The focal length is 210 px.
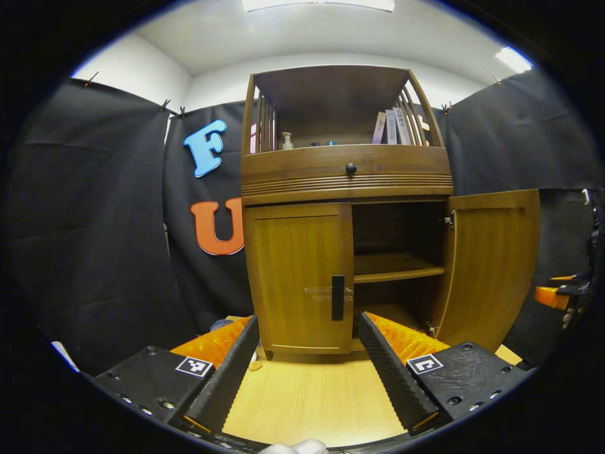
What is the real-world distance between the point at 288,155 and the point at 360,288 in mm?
679

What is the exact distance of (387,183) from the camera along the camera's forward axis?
1.454ft

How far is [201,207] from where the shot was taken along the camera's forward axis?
35.94 inches

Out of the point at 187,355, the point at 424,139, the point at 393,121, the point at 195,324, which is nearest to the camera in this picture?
the point at 187,355

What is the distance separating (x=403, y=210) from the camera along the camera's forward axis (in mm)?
768

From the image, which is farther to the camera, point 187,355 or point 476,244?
point 476,244

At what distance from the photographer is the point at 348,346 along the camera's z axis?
1.601 ft

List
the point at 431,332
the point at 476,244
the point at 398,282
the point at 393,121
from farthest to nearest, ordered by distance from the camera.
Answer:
the point at 398,282 > the point at 393,121 > the point at 431,332 > the point at 476,244

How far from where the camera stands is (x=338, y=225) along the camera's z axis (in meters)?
0.466

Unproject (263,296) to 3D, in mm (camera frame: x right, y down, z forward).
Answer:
(-107, 213, 510)

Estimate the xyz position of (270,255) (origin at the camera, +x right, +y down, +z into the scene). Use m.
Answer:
(-0.082, 0.081, 0.495)

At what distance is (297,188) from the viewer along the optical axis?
1.563 feet

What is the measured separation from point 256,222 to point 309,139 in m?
0.547

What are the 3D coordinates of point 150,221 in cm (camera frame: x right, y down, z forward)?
(-72.9, -3.2, 76.4)

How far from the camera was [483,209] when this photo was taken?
0.973ft

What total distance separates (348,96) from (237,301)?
119.9 cm

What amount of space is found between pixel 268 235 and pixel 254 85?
1.909 ft

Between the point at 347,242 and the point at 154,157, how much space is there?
103.3 centimetres

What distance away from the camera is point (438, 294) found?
46.2 centimetres

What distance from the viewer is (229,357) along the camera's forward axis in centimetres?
8.3

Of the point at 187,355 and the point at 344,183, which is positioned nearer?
the point at 187,355

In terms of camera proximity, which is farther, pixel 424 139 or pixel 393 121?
pixel 393 121

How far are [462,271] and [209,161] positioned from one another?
1143 millimetres
